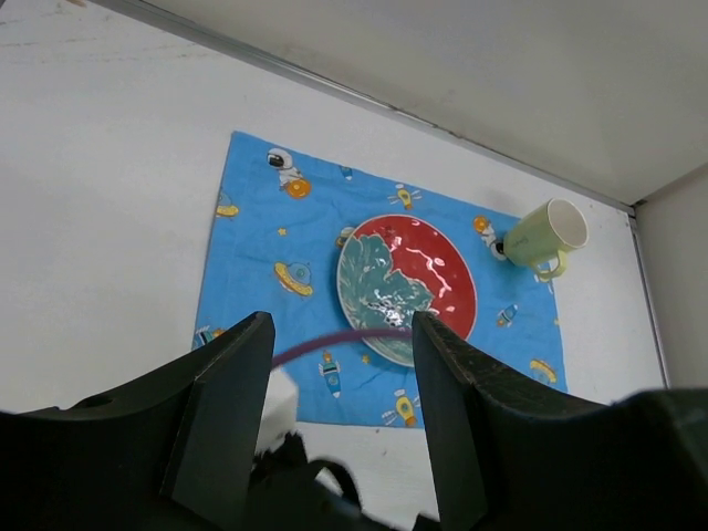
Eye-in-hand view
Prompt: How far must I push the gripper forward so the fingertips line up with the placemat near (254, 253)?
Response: It's 0.27 metres.

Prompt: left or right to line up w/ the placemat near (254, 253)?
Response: It's left for the placemat near (254, 253).

